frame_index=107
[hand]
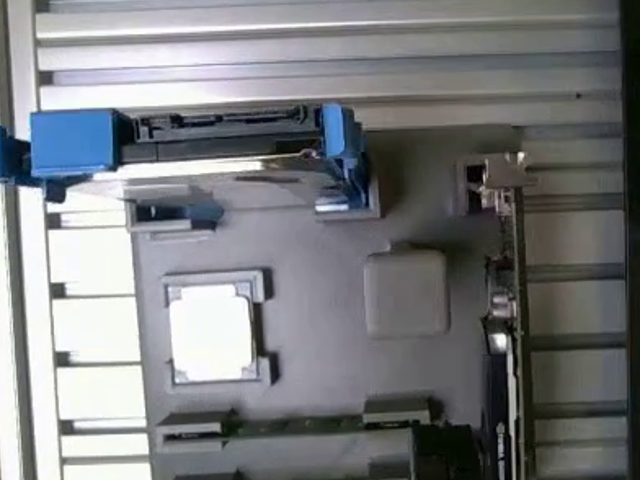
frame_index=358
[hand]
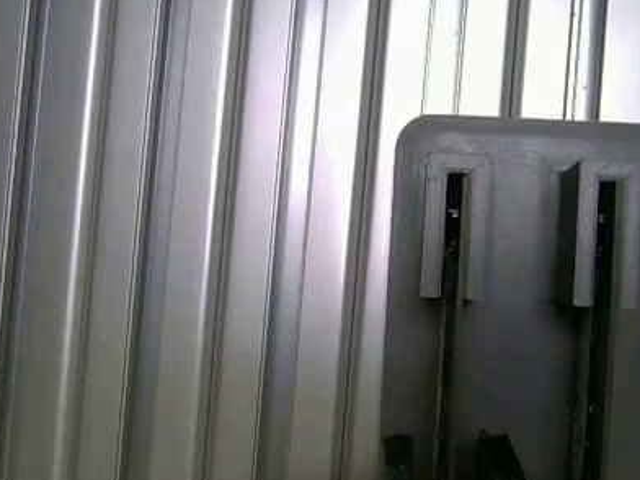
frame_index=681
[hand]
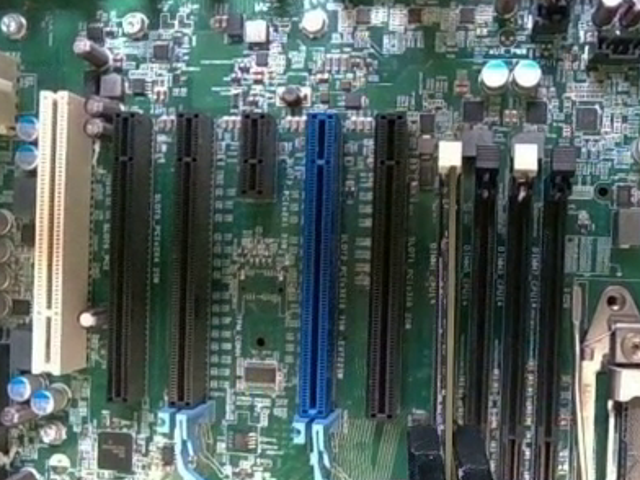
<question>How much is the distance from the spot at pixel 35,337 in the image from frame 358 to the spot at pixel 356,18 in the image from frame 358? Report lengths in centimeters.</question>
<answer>roughly 13.3 cm</answer>
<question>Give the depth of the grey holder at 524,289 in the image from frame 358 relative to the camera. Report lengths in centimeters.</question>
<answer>roughly 16.8 cm</answer>
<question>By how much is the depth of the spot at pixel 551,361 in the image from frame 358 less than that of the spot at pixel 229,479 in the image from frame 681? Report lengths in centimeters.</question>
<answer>3.8 cm</answer>
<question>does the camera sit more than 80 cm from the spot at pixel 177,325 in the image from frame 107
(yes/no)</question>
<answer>no</answer>
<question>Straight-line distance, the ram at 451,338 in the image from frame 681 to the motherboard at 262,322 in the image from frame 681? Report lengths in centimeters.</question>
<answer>roughly 5.9 cm</answer>
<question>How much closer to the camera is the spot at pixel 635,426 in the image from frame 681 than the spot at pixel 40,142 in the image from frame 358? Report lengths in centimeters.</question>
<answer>2.8 cm</answer>
